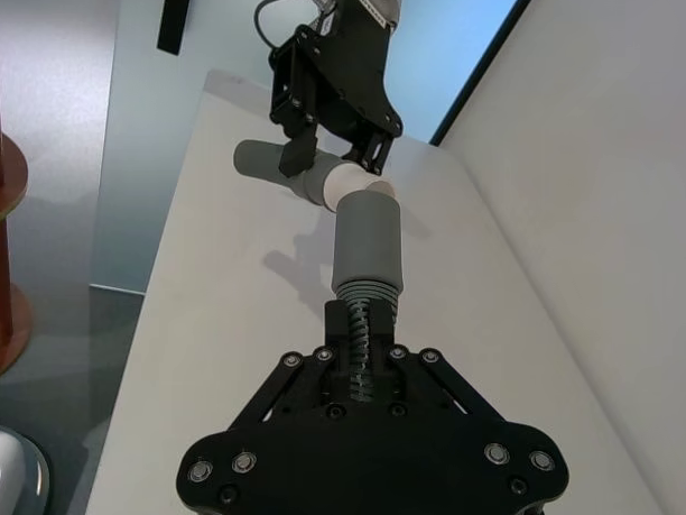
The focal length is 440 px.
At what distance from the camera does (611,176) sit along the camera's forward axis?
0.485 metres

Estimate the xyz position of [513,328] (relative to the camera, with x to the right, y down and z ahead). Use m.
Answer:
(0.181, 0.075, 0.467)

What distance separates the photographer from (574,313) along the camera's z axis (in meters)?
0.512

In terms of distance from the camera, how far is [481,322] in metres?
0.453

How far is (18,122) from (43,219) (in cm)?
35.6

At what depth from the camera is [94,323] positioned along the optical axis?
0.826 meters

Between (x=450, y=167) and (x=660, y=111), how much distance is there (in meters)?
0.293

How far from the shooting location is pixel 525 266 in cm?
58.0

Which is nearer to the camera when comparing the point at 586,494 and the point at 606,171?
the point at 586,494

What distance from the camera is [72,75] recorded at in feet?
4.341

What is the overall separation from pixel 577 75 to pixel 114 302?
87.7 cm

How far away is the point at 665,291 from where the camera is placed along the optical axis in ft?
1.386

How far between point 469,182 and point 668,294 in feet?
1.045

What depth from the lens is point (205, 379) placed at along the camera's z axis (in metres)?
0.270

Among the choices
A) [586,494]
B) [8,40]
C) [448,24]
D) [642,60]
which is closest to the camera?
[586,494]

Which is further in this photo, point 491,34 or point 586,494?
point 491,34

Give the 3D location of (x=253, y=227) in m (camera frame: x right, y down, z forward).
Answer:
(-0.078, -0.027, 0.387)

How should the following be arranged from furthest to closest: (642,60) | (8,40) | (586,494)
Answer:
(8,40), (642,60), (586,494)

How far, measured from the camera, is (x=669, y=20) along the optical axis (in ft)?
1.462

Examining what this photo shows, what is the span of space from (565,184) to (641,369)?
23.0 cm

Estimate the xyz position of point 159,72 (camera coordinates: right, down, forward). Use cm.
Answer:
(-25.4, -25.7, 60.4)

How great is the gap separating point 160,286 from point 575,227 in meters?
0.463

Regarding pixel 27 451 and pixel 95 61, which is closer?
pixel 27 451
